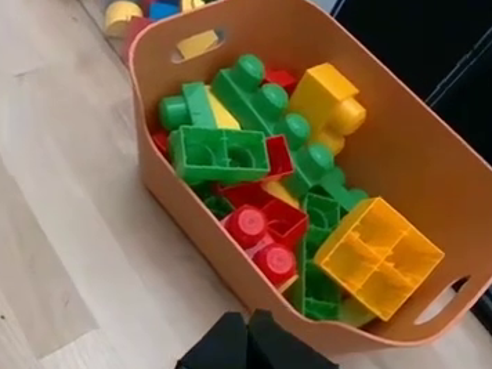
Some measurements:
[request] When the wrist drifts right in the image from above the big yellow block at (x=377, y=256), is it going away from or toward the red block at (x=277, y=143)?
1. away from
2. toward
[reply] 1
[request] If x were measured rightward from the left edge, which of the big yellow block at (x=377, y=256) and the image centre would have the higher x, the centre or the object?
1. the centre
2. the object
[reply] 2
